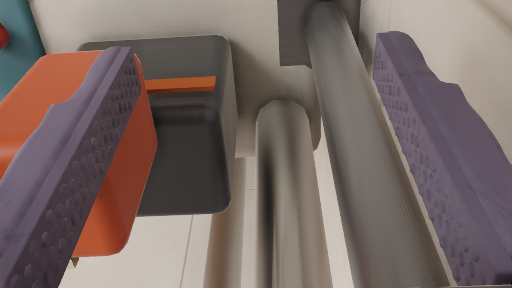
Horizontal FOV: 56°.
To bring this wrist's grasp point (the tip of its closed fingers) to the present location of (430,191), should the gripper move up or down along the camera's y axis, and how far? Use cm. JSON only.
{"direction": "down", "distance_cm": 3.9}

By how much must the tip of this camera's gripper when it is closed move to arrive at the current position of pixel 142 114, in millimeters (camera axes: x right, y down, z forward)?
(-63, 12, 105)

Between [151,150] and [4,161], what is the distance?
0.317ft

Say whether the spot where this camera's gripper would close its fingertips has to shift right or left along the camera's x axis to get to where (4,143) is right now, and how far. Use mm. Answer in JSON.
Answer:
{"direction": "left", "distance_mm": 103}

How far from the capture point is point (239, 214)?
740 millimetres

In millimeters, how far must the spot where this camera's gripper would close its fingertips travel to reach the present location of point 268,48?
272

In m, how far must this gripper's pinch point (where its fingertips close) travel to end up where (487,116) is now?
0.085

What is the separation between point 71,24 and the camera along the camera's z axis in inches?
16.55

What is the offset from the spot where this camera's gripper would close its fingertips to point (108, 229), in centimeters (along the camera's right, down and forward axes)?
(-6.8, 6.8, 5.7)

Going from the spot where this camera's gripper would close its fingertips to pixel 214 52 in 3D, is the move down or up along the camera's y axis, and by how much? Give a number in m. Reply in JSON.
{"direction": "up", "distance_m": 0.045}

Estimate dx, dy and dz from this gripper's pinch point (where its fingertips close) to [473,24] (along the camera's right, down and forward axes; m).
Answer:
(0.082, -0.016, 0.014)

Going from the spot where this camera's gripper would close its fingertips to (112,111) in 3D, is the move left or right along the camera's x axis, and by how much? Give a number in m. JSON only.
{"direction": "left", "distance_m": 0.040}

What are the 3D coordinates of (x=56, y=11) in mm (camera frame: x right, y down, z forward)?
(-171, -114, 414)

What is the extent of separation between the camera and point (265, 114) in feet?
1.481

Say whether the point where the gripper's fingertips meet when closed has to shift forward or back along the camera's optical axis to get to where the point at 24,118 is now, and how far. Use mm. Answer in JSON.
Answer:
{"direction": "forward", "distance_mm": 46}

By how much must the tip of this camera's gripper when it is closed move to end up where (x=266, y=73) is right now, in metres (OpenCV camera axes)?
(0.010, -0.037, 0.280)

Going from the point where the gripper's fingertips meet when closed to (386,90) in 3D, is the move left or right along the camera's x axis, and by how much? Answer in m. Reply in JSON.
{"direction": "right", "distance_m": 0.040}

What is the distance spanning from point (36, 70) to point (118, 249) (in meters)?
0.103

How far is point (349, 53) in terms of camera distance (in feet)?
1.052
